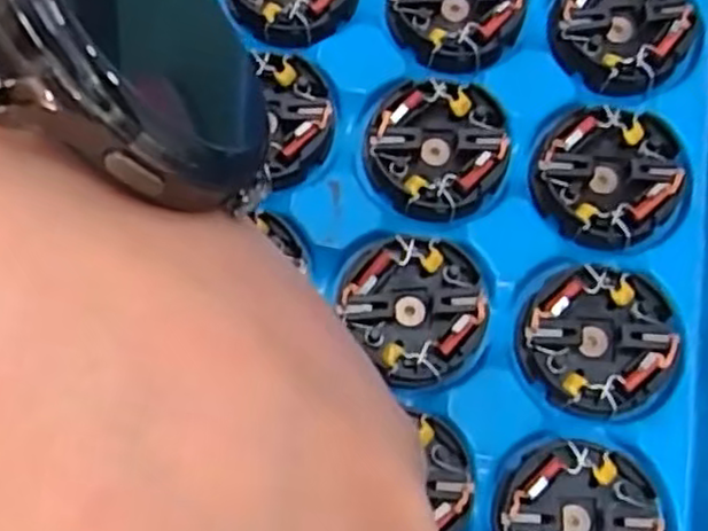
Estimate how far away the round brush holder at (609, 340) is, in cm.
16.9
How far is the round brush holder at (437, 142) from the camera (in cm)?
17.9
